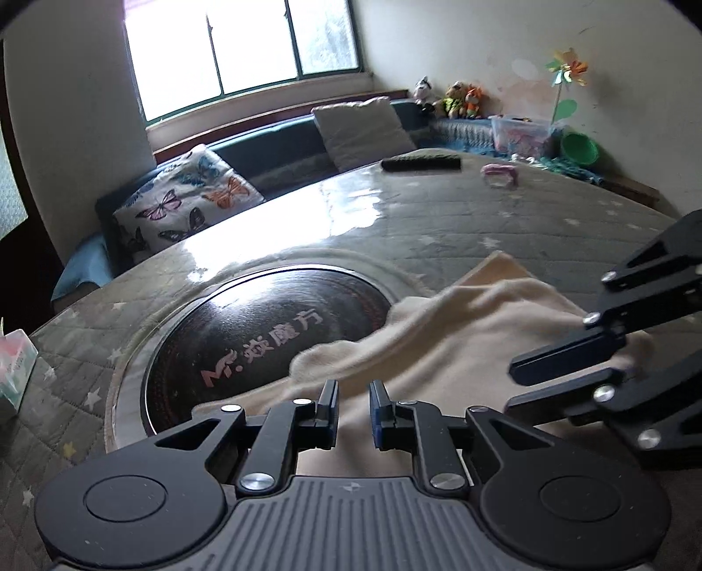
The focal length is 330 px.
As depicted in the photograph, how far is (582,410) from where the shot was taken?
10.2 cm

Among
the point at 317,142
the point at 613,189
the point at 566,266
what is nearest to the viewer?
the point at 566,266

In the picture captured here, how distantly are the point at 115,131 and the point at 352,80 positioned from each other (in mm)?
2068

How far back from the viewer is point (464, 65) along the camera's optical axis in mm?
1739

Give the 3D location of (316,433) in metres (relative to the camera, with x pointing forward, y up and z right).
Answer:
(0.106, -0.043, -0.013)

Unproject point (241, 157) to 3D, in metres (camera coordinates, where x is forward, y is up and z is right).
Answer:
(1.589, 0.834, -0.619)

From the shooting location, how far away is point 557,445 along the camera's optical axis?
0.066 meters

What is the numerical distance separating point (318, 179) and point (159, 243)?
98.9 cm

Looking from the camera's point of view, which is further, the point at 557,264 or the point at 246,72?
the point at 246,72

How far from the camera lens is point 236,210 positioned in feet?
4.524

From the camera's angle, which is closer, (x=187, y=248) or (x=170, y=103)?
(x=187, y=248)

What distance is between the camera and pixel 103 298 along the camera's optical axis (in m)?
0.388

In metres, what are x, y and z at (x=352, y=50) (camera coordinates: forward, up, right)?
(2.357, 2.412, -0.007)

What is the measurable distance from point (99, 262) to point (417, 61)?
2.557 meters

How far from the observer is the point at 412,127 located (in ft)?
6.717

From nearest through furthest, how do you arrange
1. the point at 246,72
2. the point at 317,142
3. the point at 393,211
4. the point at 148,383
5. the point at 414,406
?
1. the point at 414,406
2. the point at 148,383
3. the point at 393,211
4. the point at 317,142
5. the point at 246,72

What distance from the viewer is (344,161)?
181.6cm

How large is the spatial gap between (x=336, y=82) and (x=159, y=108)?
1.497 meters

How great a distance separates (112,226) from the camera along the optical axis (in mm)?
1261

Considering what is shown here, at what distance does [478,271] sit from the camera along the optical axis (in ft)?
0.854

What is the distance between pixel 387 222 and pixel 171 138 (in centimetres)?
227.5

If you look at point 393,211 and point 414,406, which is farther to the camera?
point 393,211

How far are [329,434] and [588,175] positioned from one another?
1758mm
